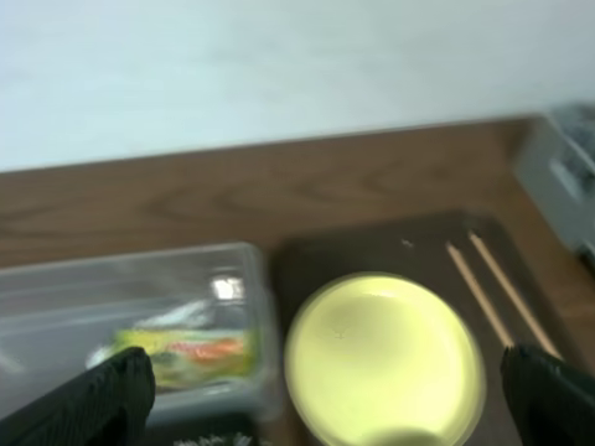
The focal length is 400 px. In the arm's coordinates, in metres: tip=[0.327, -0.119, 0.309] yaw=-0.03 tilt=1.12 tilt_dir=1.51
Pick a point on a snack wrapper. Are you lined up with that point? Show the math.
Snack wrapper: pixel (184, 351)
Spot straight below the gripper: below the image
Offset right in the image ~ -0.113 m
Offset up in the image ~ 0.107 m
Image right, in the arm's axes = (cos(yaw), sin(yaw)) = (cos(-0.03), sin(-0.03)) = (1.000, -0.030)
Image up, in the arm's axes = (-sin(yaw), cos(yaw)) = (0.030, 1.000)
Move = offset right * image right + offset up * image up = -0.113 * (1.000, -0.030) + 0.107 * (0.030, 1.000) = (-0.110, 0.110) m
New position = tip + move = (0.327, -0.119) + (-0.110, 0.110) = (0.217, -0.009) m
Length of the move = sqrt((-0.110)**2 + 0.110**2) = 0.156 m
Lined up (within 0.02 m)? 0.156 >= 0.02, so no
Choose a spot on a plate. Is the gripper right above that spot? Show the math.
Plate: pixel (382, 359)
Spot straight below the gripper: below the image
Offset right in the image ~ 0.080 m
Offset up in the image ~ 0.111 m
Image right, in the arm's axes = (cos(yaw), sin(yaw)) = (cos(-0.03), sin(-0.03)) = (1.000, -0.030)
Image up, in the arm's axes = (-sin(yaw), cos(yaw)) = (0.030, 1.000)
Move = offset right * image right + offset up * image up = 0.080 * (1.000, -0.030) + 0.111 * (0.030, 1.000) = (0.083, 0.109) m
New position = tip + move = (0.327, -0.119) + (0.083, 0.109) = (0.410, -0.010) m
Length of the move = sqrt(0.083**2 + 0.109**2) = 0.137 m
Lined up (within 0.02 m)? 0.137 >= 0.02, so no
